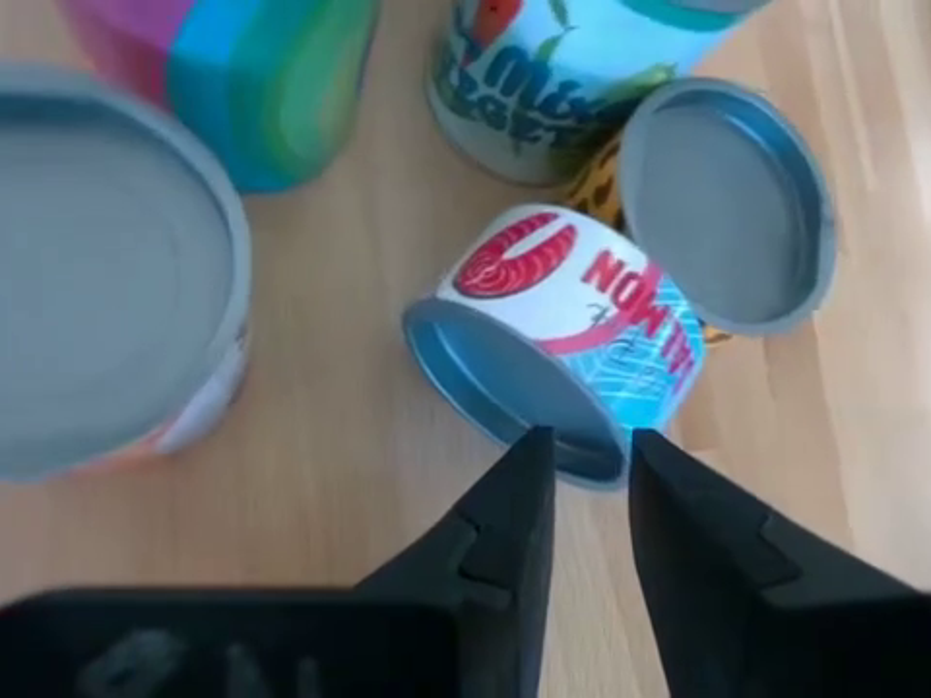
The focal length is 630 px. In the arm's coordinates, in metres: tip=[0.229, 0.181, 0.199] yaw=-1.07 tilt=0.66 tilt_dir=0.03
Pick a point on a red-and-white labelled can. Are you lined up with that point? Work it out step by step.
Red-and-white labelled can: at (559, 359)
Going straight down, the gripper lands at: (412, 478)
Gap right in the image ≈ -0.006 m (measured in the arm's xy plane; from this camera angle, the point appears right of the landing spot)
Gap up in the image ≈ 0.017 m
Image right, in the arm's axes = (cos(yaw), sin(yaw)) = (cos(-1.07), sin(-1.07)) = (0.480, -0.877)
Image up, in the arm's axes = (-sin(yaw), cos(yaw)) = (0.877, 0.480)
Move = gap right × image right + gap up × image up = -0.006 × (0.480, -0.877) + 0.017 × (0.877, 0.480) = (0.012, 0.013) m
New position = tip + move = (0.229, 0.181) + (0.012, 0.013) = (0.241, 0.194) m
Distance to move = √(0.012² + 0.013²) = 0.018 m
Lined up (within 0.02 m)? 0.018 < 0.02, so yes
